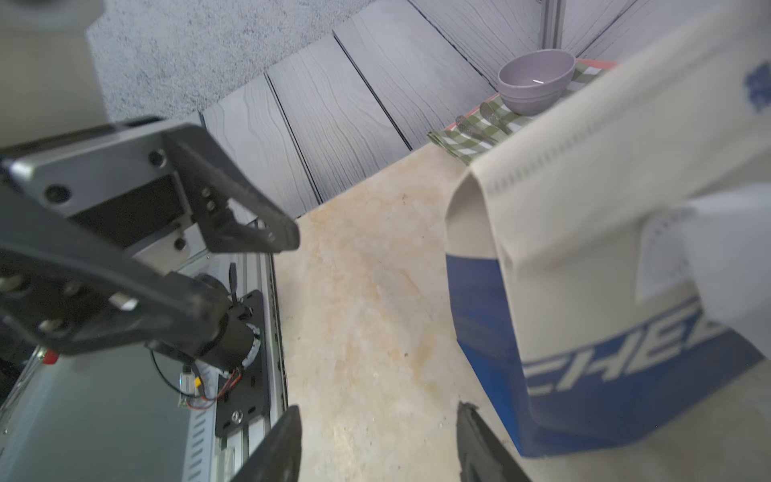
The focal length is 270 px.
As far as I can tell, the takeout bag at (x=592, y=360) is 10.6 centimeters from the camera.
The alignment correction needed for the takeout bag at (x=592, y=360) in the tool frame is 8.3 centimeters to the right and 0.6 centimeters up.
